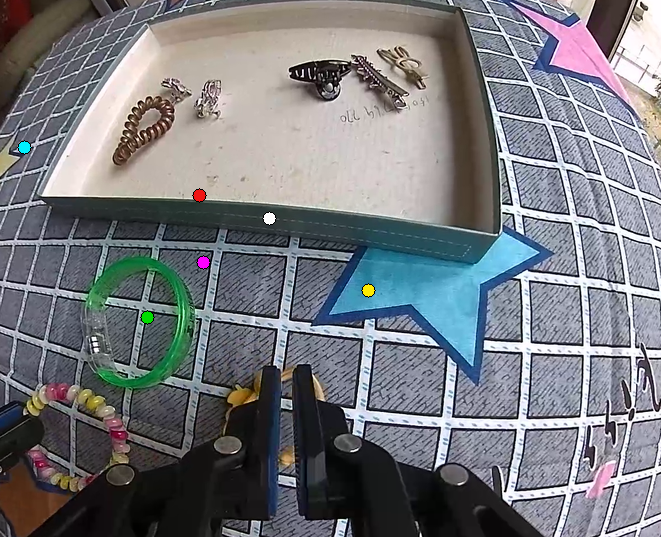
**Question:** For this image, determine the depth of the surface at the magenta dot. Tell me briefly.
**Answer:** 0.188 metres from the camera.

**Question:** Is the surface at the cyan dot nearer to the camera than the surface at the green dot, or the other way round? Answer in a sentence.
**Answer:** The surface at the green dot is closest.

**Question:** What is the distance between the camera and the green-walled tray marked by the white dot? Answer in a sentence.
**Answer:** The camera is 0.169 metres from the green-walled tray marked by the white dot.

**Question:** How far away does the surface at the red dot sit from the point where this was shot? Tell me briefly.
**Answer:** About 0.201 metres.

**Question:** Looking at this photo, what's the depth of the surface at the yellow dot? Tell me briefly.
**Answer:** Depth: 0.176 metres.

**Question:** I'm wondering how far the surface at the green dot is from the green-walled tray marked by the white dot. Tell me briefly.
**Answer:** Straight line: 0.093 metres.

